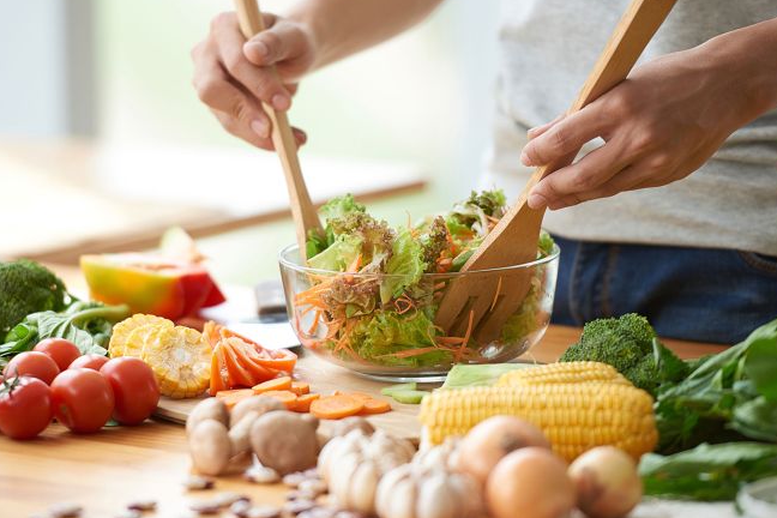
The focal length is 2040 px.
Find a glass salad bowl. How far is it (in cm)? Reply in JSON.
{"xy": [409, 317], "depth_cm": 154.1}
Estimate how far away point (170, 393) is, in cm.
154.1
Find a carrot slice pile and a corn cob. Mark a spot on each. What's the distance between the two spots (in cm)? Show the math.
Carrot slice pile: at (245, 361), depth ≈ 156.6 cm
Corn cob: at (550, 413), depth ≈ 133.1 cm
Gap in the image plane ≈ 20.7 cm
Depth gap = 156.6 - 133.1 = 23.5 cm
Straight-line distance = sqrt(gap in the image plane^2 + depth gap^2) = sqrt(20.7^2 + 23.5^2) = 31.3 cm
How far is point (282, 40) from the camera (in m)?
1.790
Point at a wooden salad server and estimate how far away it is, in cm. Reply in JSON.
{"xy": [520, 215], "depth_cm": 154.2}
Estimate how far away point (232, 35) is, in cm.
177.0
